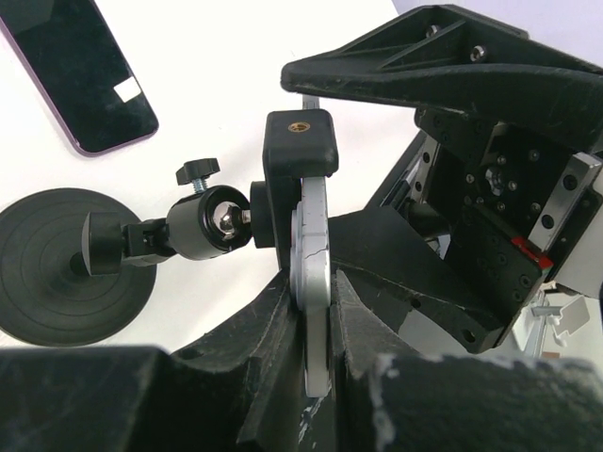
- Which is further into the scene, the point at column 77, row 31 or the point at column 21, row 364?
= point at column 77, row 31
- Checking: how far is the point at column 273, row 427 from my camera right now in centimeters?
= 8.2
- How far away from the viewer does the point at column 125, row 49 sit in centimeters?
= 35.8
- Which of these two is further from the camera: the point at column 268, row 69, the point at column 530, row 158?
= point at column 268, row 69
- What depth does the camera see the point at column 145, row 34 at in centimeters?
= 37.3
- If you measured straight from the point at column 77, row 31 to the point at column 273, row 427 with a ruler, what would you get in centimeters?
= 35.3
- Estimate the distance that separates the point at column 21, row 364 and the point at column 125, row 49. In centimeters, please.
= 38.2
